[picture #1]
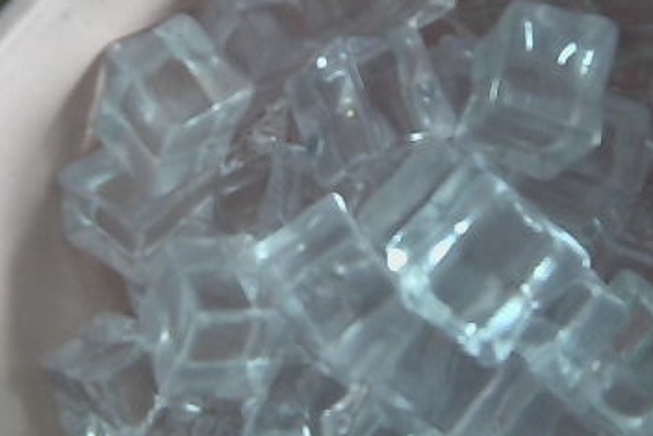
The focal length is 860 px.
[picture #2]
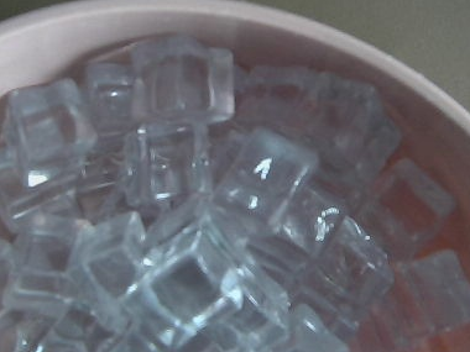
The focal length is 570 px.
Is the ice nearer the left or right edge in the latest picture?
left
